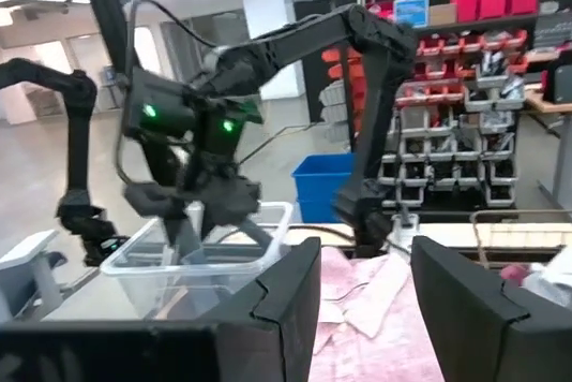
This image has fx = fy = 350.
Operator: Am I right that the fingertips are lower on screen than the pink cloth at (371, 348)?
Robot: no
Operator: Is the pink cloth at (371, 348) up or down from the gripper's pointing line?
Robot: down
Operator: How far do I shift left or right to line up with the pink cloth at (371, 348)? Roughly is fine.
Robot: 4 cm right
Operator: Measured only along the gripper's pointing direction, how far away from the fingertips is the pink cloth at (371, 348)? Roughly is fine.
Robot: 22 cm
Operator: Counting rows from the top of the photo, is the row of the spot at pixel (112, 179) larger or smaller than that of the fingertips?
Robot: smaller
